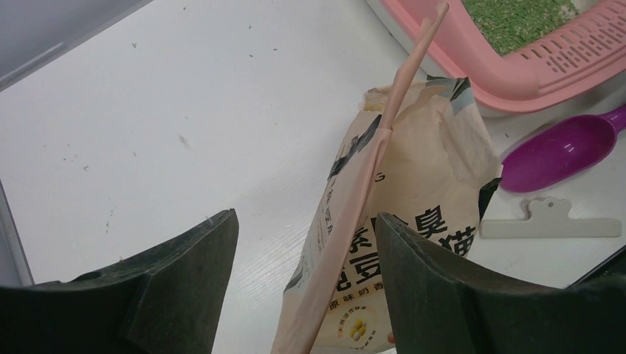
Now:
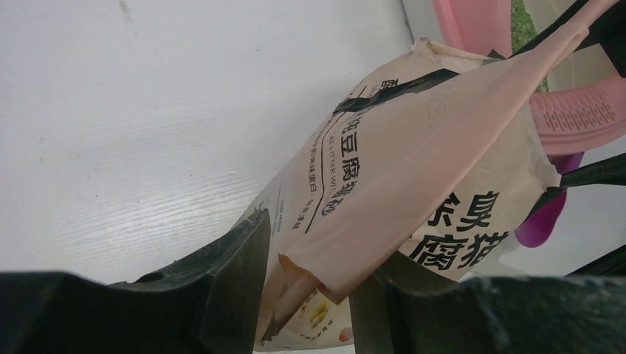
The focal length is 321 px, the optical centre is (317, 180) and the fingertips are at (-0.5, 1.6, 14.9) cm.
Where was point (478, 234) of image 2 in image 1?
[442, 238]
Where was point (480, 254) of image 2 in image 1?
[456, 250]
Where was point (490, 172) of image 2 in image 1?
[418, 198]
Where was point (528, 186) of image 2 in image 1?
[462, 191]
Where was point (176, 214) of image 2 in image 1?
[260, 271]
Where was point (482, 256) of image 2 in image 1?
[462, 249]
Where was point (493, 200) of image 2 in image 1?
[437, 212]
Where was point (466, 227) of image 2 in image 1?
[425, 237]
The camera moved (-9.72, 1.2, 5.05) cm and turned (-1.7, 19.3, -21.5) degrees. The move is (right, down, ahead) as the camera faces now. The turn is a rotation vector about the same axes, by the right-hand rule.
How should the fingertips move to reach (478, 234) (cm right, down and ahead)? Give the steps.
Same point in image 1: (442, 238)
Lens distortion: small
Without the rotation = (442, 238) rotated by (1.7, -19.3, 21.5) degrees = (304, 245)
Disparity in x = 304 - 478 = -174 px
Pixels from centre = 304 - 317 = -13 px
Depth = (focal length * move right - pixels from centre * move ahead) / disparity = (321 * (-9.72) - (-13) * 5.05) / (-174) = (-3120.12 - (-65.65)) / (-174) = -3054.47 / (-174) = 17.6 cm
Right of the camera = (x - centre x) * depth / focal length = (478 - 317) * 17.6 / 321 = 8.8 cm
Down from the camera = (y - centre y) * depth / focal length = (234 - 180) * 17.6 / 321 = 3.0 cm
From the fingertips = (right, down, depth) - fingertips = (8.8, 3.0, 17.6) - (-0.5, 1.6, 14.9) = (9.3, 1.4, 2.7) cm
Between the fingers? no
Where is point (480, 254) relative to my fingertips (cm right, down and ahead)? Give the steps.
Same point in image 1: (456, 250)
Lens distortion: small
Without the rotation = (456, 250) rotated by (1.7, -19.3, 21.5) degrees = (312, 259)
Disparity in x = 312 - 480 = -168 px
Pixels from centre = 312 - 317 = -5 px
Depth = (focal length * move right - pixels from centre * move ahead) / disparity = (321 * (-9.72) - (-5) * 5.05) / (-168) = (-3120.12 - (-25.25)) / (-168) = -3094.87 / (-168) = 18.4 cm
Right of the camera = (x - centre x) * depth / focal length = (480 - 317) * 18.4 / 321 = 9.3 cm
Down from the camera = (y - centre y) * depth / focal length = (254 - 180) * 18.4 / 321 = 4.2 cm
From the fingertips = (right, down, depth) - fingertips = (9.3, 4.2, 18.4) - (-0.5, 1.6, 14.9) = (9.8, 2.6, 3.5) cm
Between the fingers? no
